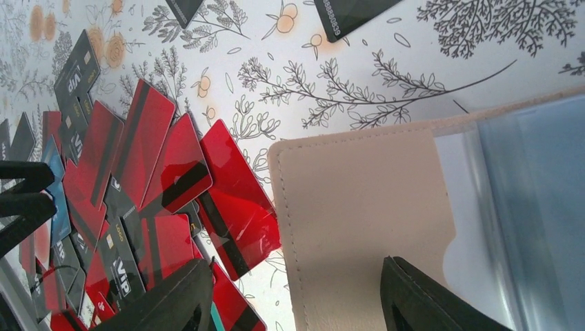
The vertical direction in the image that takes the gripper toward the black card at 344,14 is up.
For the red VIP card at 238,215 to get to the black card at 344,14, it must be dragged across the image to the right.
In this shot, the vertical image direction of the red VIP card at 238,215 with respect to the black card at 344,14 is down.
